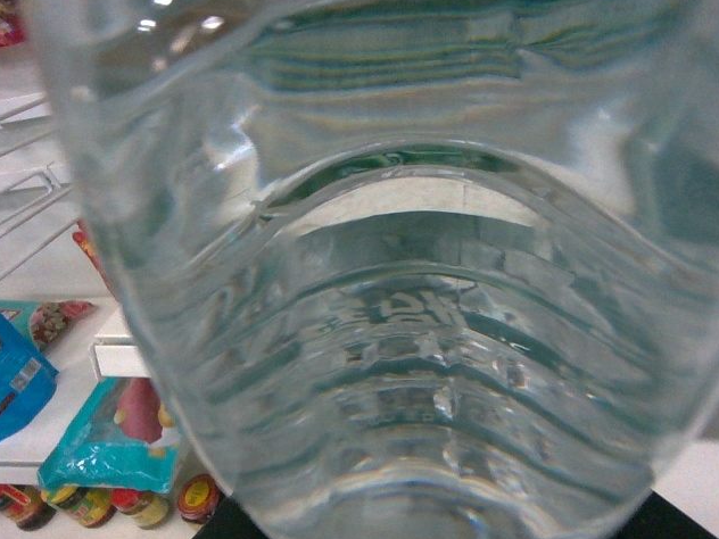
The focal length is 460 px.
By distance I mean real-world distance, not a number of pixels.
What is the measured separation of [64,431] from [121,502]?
0.209 m

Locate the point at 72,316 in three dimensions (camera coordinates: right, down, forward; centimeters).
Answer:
(-51.3, 8.5, 82.1)

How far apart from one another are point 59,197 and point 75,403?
332mm

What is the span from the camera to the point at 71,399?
68.2cm

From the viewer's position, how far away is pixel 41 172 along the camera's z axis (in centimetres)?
69.3

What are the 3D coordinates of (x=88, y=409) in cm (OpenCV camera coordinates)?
(-37.5, 19.5, 63.1)

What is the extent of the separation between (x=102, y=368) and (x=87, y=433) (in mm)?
260

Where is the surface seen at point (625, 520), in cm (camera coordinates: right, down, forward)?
(3.9, 3.7, 6.5)

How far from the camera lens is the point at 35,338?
0.766 m

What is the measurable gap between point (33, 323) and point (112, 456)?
36.5 cm

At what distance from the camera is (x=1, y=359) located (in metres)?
0.645

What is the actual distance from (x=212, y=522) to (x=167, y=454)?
536mm

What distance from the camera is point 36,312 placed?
790 mm

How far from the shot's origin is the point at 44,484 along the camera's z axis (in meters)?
0.561

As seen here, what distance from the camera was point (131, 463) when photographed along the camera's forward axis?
21.01 inches

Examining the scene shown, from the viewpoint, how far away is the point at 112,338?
390mm

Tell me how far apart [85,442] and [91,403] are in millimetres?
85

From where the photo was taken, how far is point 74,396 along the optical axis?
687 millimetres
